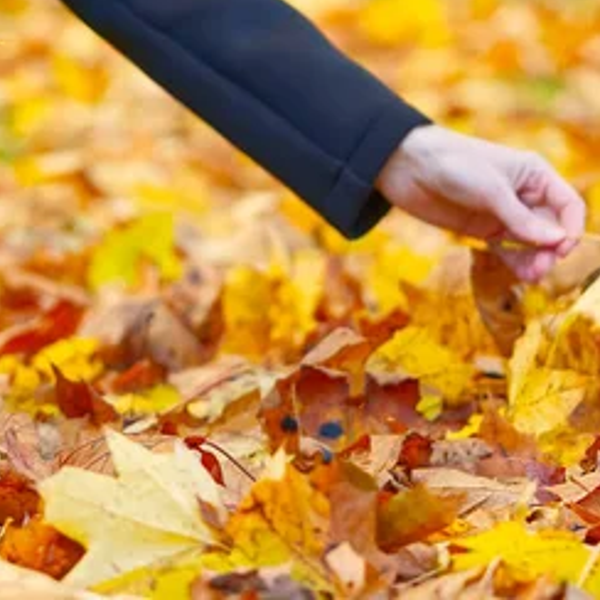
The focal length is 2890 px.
- further back: the fallen leaf @ column 131, row 510 or the spot at column 325, row 89: The spot at column 325, row 89.
- the spot at column 458, row 279 distance from viewpoint: 2.22 m.
- the spot at column 488, row 379 z-depth: 2.14 m.
